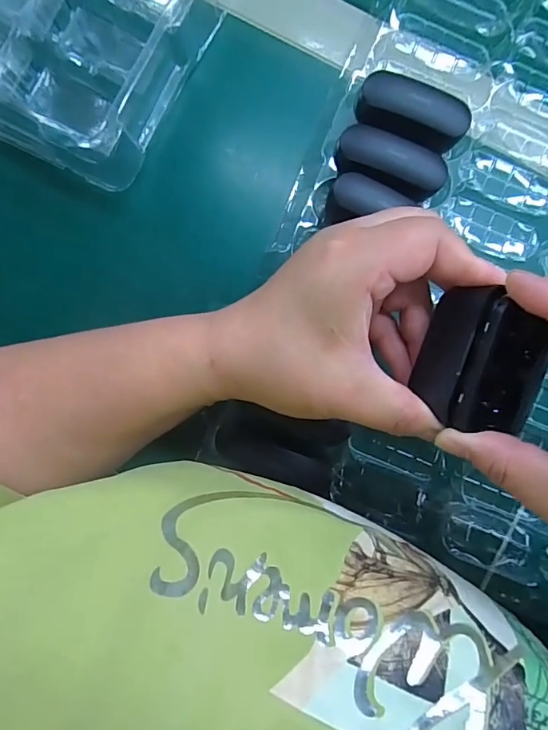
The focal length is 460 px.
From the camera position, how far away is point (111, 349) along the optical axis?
9.03 inches

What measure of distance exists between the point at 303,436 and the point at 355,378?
96 mm

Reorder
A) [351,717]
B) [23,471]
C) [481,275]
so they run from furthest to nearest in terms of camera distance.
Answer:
[23,471] → [481,275] → [351,717]

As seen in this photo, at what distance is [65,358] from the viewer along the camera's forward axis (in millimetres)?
231

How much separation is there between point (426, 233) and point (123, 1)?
24.4 cm

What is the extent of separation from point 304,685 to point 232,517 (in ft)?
0.224

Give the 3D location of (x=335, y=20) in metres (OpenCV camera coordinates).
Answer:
(0.040, -0.224, 0.302)

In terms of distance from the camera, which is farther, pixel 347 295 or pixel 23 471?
pixel 23 471

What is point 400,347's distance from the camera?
241 mm

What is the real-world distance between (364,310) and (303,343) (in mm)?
29

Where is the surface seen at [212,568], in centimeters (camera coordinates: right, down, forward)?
(-2.3, 7.8, 17.8)

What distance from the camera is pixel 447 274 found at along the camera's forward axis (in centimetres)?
20.2

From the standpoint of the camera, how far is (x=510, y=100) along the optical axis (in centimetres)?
30.2

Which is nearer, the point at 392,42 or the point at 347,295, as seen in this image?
the point at 347,295

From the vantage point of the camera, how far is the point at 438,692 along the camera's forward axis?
0.598 ft

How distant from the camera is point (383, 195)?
281 millimetres

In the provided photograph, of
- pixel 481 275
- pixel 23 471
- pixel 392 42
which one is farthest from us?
pixel 392 42

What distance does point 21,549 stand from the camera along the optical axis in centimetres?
15.8

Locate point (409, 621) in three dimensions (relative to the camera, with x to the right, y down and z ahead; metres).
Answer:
(0.058, 0.109, 0.198)

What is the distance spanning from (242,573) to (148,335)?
117mm

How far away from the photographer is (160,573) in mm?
166

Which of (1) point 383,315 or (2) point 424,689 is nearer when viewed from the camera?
(2) point 424,689
